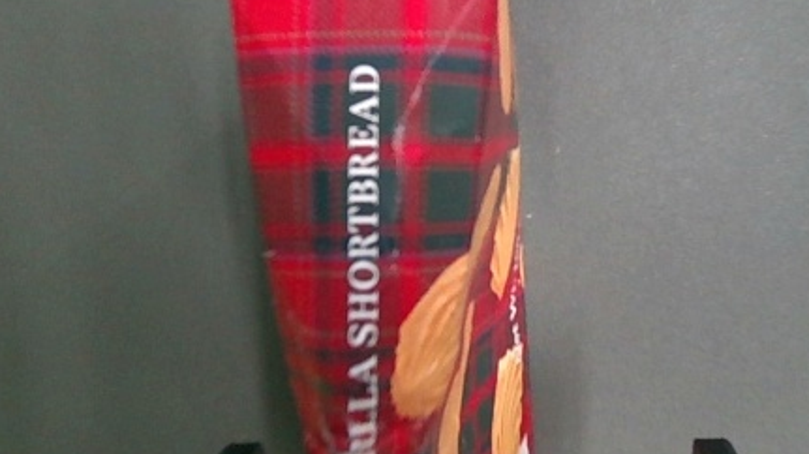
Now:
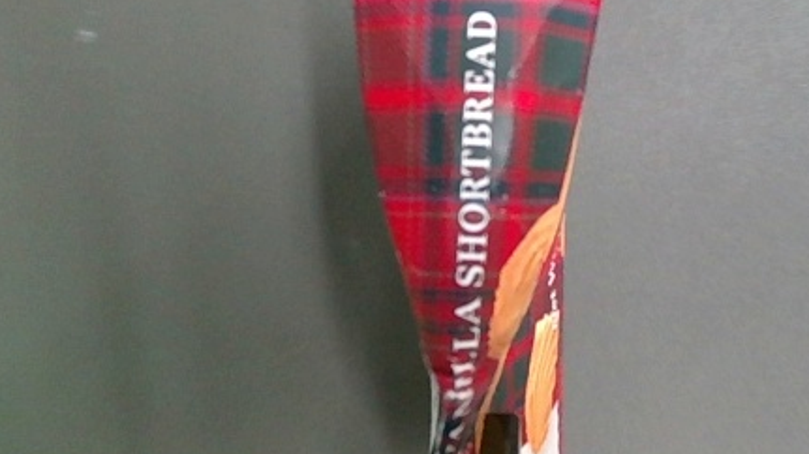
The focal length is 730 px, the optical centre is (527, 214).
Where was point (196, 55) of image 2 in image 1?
[115, 80]
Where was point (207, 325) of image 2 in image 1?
[122, 412]
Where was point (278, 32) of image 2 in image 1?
[220, 55]
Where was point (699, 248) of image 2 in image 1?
[719, 316]
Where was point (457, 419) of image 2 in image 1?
moved
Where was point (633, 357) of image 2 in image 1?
[642, 444]
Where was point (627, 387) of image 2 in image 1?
out of view
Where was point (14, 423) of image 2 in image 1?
out of view
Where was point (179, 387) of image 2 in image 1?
out of view
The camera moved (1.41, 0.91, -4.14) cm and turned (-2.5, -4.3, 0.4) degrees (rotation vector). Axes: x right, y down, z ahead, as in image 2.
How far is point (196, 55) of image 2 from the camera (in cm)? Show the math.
Match in image 1: (115, 80)
Lens distortion: small
Corrected for the turn = (115, 80) rotated by (2.5, 4.3, -0.4) degrees = (180, 55)
Parallax in x = 180 - 196 = -16 px
Pixels from centre = 180 - 527 = -347 px
Depth = (focal length * move right - pixels from centre * move ahead) / parallax = (730 * 1.41 - (-347) * (-4.14)) / (-16) = (1029.3 - 1436.58) / (-16) = -407.28 / (-16) = 25.5 cm
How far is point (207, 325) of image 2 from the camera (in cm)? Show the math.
Match in image 1: (122, 412)
Lens distortion: small
Corrected for the turn = (122, 412) rotated by (2.5, 4.3, -0.4) degrees = (196, 374)
Parallax in y = 374 - 325 = 49 px
Pixels from centre = 374 - 214 = 160 px
Depth = (focal length * move down - pixels from centre * move ahead) / parallax = (730 * 0.91 - 160 * (-4.14)) / 49 = (664.3 - (-662.4)) / 49 = 1326.7 / 49 = 27.1 cm
